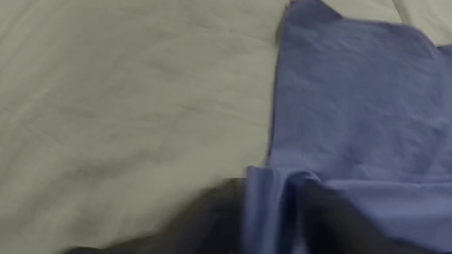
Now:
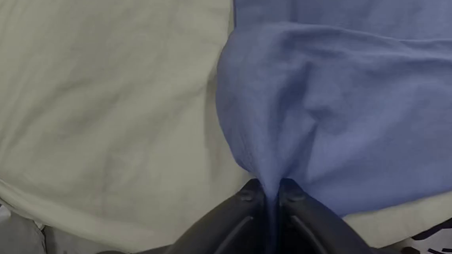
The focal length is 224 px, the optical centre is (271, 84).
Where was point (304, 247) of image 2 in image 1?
on the gripper
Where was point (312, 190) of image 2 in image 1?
out of view
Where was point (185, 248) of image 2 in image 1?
on the gripper
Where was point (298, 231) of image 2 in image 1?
on the gripper
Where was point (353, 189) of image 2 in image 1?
out of view
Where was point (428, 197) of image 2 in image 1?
out of view
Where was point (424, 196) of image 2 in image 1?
out of view
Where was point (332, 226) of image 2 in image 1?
on the gripper
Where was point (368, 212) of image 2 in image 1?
out of view
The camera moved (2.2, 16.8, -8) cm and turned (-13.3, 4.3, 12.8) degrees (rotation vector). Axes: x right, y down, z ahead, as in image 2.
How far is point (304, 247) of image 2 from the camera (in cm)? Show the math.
Match in image 1: it moves with the camera, so can't triangulate
Estimated depth ≈ 7.3 cm
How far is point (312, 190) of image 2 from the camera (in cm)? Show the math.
Match in image 1: out of view, so can't triangulate
Estimated depth ≈ 13.8 cm
